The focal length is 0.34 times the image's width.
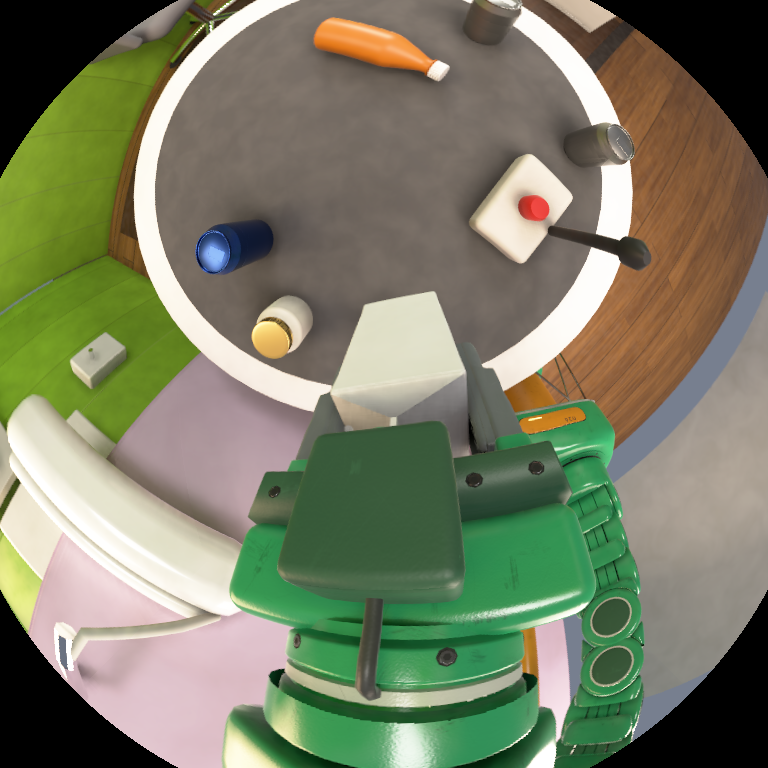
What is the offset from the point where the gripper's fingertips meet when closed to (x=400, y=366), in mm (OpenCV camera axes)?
(-8, 0, -51)

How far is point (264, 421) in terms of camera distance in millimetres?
771

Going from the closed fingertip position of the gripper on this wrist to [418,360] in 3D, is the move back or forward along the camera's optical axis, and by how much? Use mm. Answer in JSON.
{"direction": "back", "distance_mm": 51}

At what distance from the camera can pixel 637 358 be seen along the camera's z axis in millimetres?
1160

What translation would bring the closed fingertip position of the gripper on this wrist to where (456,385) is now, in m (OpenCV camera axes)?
(0.012, 0.008, -0.064)

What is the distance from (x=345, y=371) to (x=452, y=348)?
4.8 cm

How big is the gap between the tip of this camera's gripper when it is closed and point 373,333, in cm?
3.3

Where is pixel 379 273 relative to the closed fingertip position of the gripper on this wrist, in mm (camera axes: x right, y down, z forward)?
(-21, -152, 198)

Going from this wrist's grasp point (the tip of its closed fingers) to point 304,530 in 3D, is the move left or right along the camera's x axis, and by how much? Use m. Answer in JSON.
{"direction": "left", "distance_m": 0.028}

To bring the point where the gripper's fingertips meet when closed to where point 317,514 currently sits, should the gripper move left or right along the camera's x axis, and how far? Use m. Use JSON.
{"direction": "left", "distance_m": 0.026}

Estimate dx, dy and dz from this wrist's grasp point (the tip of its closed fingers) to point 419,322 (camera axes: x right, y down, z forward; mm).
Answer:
(5, -26, -20)

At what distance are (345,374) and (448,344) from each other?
0.154ft

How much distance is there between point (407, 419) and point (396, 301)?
11.5 cm

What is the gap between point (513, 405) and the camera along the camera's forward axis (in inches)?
26.67

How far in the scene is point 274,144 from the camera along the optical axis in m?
0.24

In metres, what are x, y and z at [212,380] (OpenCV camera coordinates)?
(-0.573, -0.012, 0.749)

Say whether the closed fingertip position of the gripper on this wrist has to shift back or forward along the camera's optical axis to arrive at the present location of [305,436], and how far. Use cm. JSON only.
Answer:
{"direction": "back", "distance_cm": 4.8}

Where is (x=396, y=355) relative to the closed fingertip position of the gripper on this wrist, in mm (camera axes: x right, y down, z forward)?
(-9, -5, -43)

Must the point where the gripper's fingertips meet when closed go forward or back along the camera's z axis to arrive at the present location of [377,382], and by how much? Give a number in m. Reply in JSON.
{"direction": "back", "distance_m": 0.057}

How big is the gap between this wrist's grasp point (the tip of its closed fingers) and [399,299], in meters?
0.06
